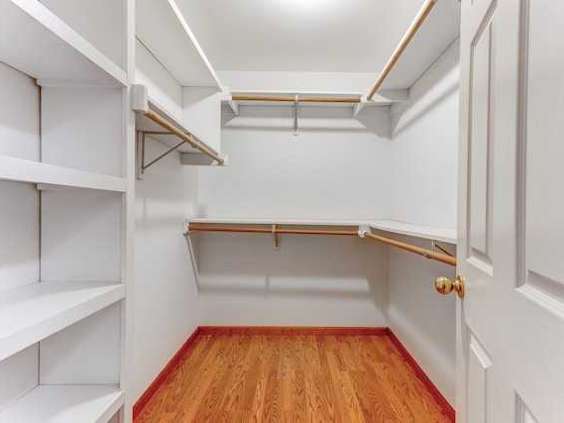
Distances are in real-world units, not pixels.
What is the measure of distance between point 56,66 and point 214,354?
194cm

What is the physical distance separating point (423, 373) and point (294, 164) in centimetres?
172

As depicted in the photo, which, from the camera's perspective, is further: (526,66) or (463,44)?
(463,44)

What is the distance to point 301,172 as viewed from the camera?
2432mm

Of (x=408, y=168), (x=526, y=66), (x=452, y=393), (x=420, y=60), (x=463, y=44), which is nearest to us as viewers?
(x=526, y=66)

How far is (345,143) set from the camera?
2418 millimetres

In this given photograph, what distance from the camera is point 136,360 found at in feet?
4.95

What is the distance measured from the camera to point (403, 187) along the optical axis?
6.96 ft

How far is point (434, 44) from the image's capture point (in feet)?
4.97

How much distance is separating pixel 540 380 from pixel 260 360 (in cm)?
184

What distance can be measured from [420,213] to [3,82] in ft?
6.37

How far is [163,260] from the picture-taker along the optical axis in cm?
180

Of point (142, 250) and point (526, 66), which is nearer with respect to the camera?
point (526, 66)

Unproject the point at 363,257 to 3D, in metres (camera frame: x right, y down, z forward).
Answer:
(0.68, 0.38, 2.40)

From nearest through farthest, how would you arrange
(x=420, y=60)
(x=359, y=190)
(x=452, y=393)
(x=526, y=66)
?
(x=526, y=66), (x=452, y=393), (x=420, y=60), (x=359, y=190)

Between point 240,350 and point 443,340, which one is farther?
point 240,350

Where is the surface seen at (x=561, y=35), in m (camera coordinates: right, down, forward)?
(0.37, -0.23, 0.37)

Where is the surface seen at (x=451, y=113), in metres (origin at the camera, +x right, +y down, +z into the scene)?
(0.89, -0.51, 1.48)

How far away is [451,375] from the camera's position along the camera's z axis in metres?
1.42

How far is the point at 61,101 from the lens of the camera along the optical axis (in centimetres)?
79

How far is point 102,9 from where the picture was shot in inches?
30.6

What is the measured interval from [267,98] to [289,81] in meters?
0.41

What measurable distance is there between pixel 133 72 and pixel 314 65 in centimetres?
172
